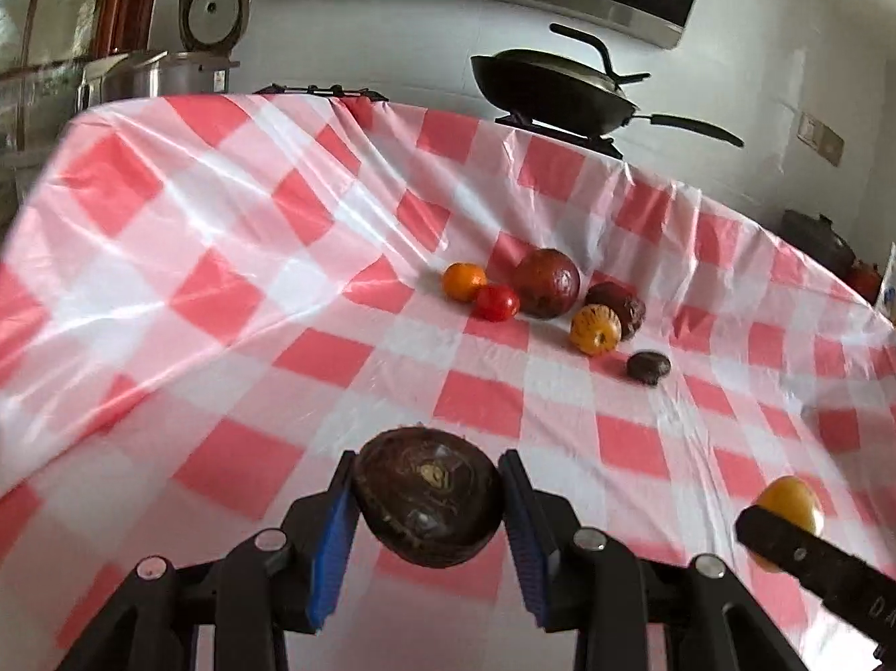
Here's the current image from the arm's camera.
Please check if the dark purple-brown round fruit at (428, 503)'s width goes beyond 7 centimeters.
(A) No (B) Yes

(A) No

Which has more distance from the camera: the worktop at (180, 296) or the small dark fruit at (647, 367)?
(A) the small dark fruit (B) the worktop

(A) the small dark fruit

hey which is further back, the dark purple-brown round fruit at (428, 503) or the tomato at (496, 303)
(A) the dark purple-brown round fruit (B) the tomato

(B) the tomato

